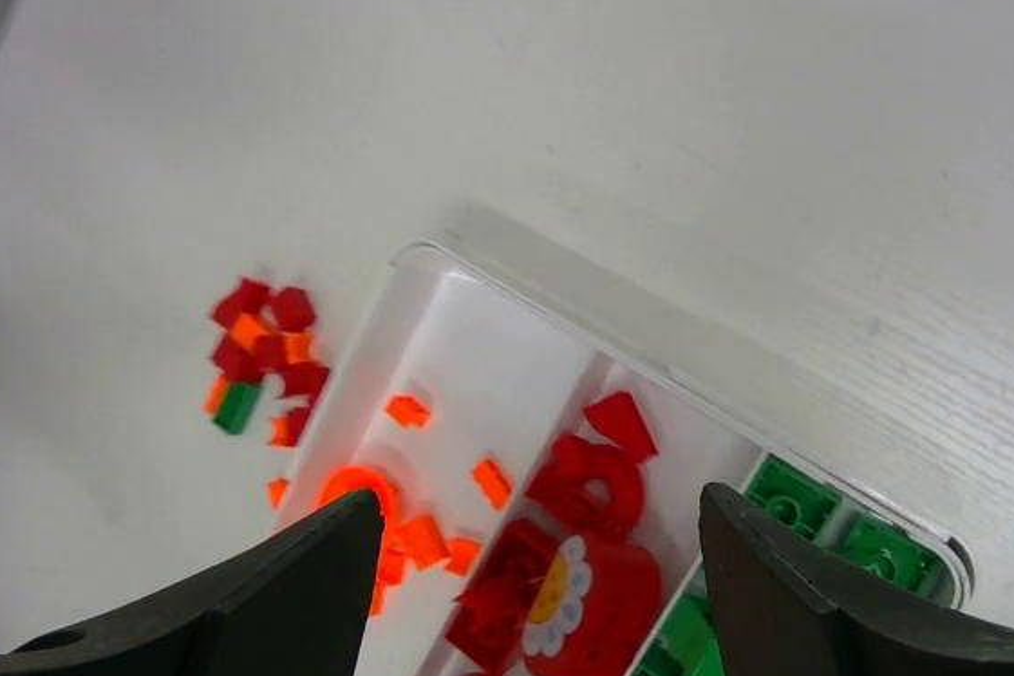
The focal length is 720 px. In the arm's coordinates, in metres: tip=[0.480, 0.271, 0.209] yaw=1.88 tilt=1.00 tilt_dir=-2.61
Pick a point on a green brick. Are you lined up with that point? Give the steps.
Green brick: pixel (796, 499)
Where the gripper would land, going straight down: (683, 485)
Error right in the picture: about 0.047 m
Error up in the picture: about -0.005 m
Picture right, in the arm's axes = (cos(yaw), sin(yaw)) = (cos(1.88), sin(1.88)) = (-0.304, 0.953)
Picture up, in the arm's axes = (-sin(yaw), cos(yaw)) = (-0.953, -0.304)
Move = error right * picture right + error up * picture up = 0.047 * (-0.304, 0.953) + (-0.005) * (-0.953, -0.304) = (-0.010, 0.046) m
Goal = tip + move = (0.480, 0.271) + (-0.010, 0.046) = (0.470, 0.317) m
Length of the move = sqrt((-0.010)^2 + 0.046^2) = 0.047 m
Lined up (within 0.02 m)? 0.047 >= 0.02, so no
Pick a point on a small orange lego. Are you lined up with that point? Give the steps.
Small orange lego: pixel (409, 413)
Where the gripper would land, going straight down: (683, 485)
Error right in the picture: about -0.131 m
Error up in the picture: about 0.037 m
Picture right, in the arm's axes = (cos(yaw), sin(yaw)) = (cos(1.88), sin(1.88)) = (-0.304, 0.953)
Picture up, in the arm's axes = (-sin(yaw), cos(yaw)) = (-0.953, -0.304)
Move = error right * picture right + error up * picture up = -0.131 * (-0.304, 0.953) + 0.037 * (-0.953, -0.304) = (0.005, -0.136) m
Goal = tip + move = (0.480, 0.271) + (0.005, -0.136) = (0.485, 0.135) m
Length of the move = sqrt(0.005^2 + (-0.136)^2) = 0.136 m
Lined up (within 0.02 m)? 0.136 >= 0.02, so no
